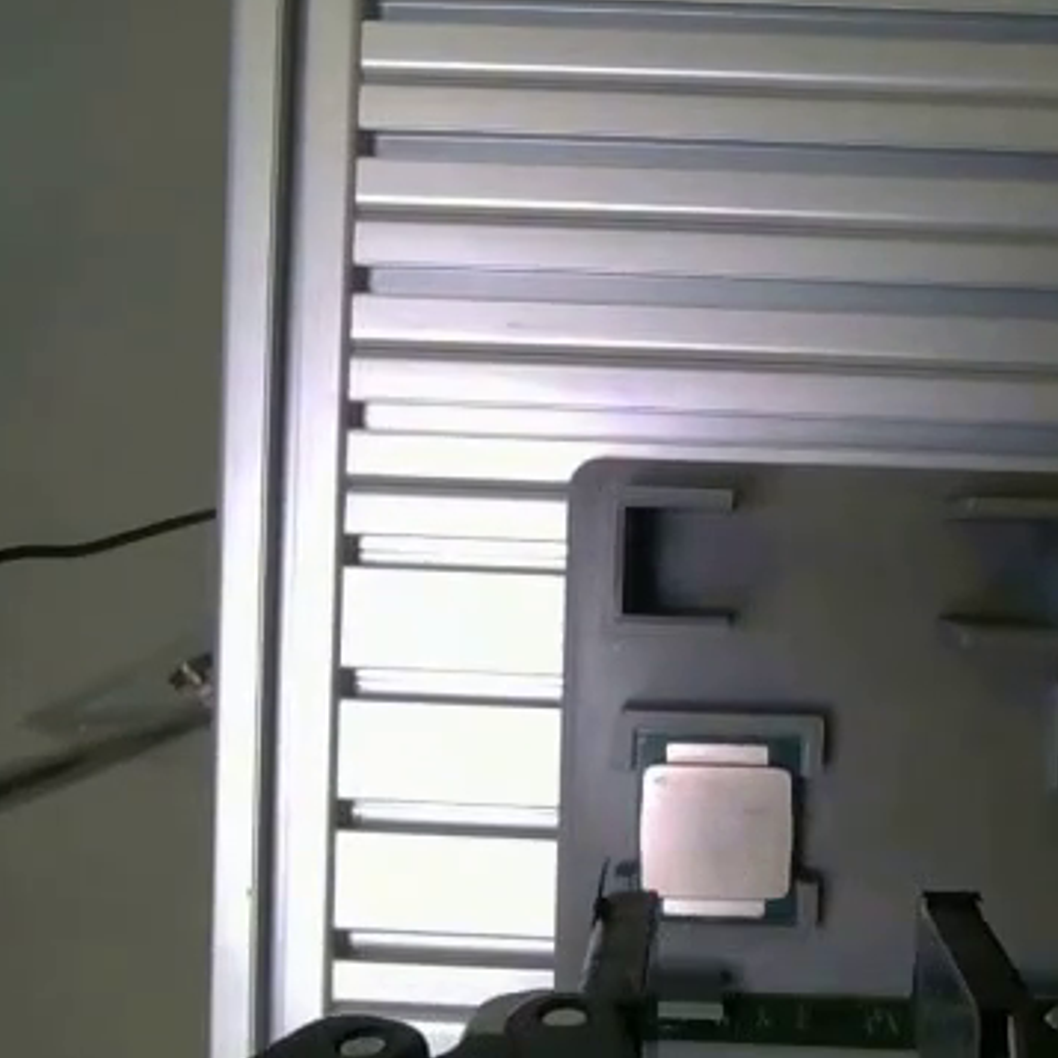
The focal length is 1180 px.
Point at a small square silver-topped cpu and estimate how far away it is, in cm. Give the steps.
Pixel: (712, 819)
Endpoints: (641, 832), (792, 832)
Span in the image = 792 − 641 = 151 px
True span ≈ 4.2 cm
Distance from the camera = focal length × true span ÷ span in the image = 1180 × 4.2 ÷ 151 = 32.8 cm
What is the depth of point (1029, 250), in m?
0.340
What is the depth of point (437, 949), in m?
0.352
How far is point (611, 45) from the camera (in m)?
0.340
